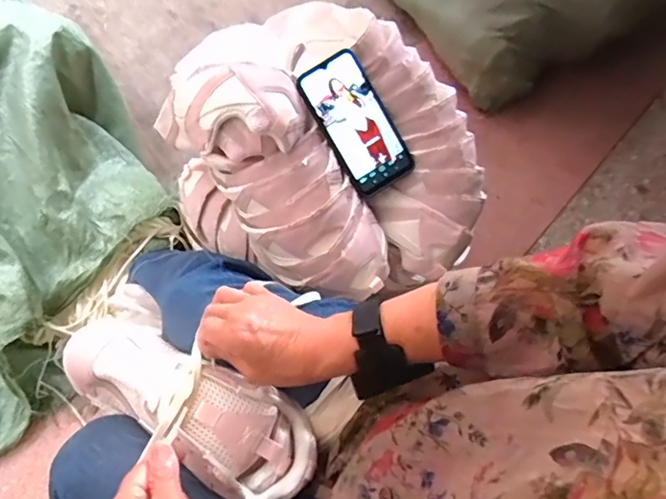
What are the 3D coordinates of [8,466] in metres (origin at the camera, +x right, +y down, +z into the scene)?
(-0.522, 0.351, 0.734)

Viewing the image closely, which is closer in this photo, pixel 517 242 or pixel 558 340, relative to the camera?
pixel 558 340

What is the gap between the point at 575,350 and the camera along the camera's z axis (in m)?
0.310

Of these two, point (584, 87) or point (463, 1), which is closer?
point (463, 1)

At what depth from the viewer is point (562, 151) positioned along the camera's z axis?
3.918 feet

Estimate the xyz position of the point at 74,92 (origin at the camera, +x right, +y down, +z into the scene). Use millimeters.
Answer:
(-449, -273, 806)

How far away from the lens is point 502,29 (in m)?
1.050

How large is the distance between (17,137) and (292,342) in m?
0.631

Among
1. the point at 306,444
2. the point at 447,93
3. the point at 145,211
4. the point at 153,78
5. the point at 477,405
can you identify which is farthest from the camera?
the point at 153,78

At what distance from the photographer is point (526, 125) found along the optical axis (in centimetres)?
118.8

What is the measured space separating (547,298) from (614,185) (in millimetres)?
1045

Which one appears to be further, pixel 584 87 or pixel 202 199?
pixel 584 87

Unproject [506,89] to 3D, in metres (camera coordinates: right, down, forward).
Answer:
(0.398, -0.370, 1.170)

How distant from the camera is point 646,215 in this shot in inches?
47.38

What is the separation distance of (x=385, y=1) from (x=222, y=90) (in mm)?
920

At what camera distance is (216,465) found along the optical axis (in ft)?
1.256

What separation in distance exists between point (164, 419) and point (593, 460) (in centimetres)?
30.5

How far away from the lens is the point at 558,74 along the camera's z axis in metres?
1.175

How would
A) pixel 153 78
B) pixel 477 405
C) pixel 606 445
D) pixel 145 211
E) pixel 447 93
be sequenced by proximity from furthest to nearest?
pixel 153 78, pixel 145 211, pixel 447 93, pixel 477 405, pixel 606 445

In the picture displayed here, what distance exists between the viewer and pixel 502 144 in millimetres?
1149

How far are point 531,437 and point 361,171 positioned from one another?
1.292 feet

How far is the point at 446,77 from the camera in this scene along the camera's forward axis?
4.027 ft

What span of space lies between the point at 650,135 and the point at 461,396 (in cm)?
122.2
